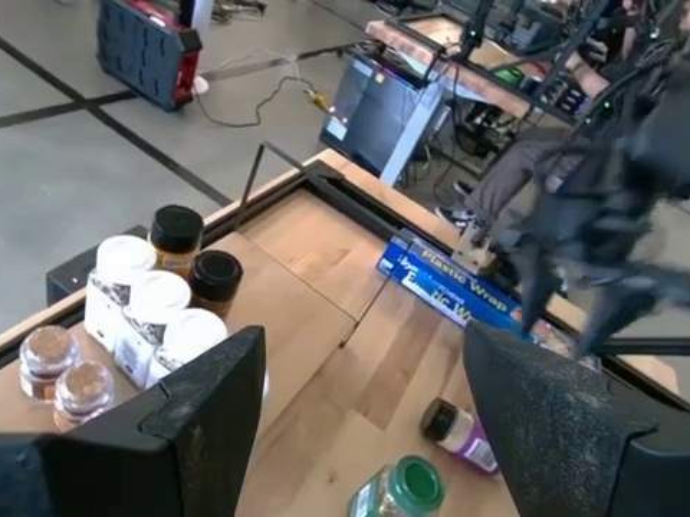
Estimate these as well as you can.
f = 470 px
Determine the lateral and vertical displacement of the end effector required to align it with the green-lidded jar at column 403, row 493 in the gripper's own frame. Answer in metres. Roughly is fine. To line the gripper up with the green-lidded jar at column 403, row 493 in its own frame, it should move 0.06 metres to the right and 0.24 metres down.
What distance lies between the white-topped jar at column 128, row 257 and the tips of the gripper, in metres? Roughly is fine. Looks like 0.31 metres.
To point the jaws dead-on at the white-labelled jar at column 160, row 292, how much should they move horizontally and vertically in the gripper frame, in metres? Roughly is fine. Go 0.13 metres to the left and 0.09 metres down.
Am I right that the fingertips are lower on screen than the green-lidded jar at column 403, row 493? No.
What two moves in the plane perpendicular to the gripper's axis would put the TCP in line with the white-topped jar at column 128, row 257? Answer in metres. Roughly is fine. The alignment correction needed for the white-topped jar at column 128, row 257 in the gripper's own frame is 0.16 metres to the left and 0.07 metres down.
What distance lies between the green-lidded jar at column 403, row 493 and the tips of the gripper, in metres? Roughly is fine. Looks like 0.31 metres.
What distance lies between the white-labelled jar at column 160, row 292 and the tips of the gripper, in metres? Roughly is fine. Looks like 0.28 metres.
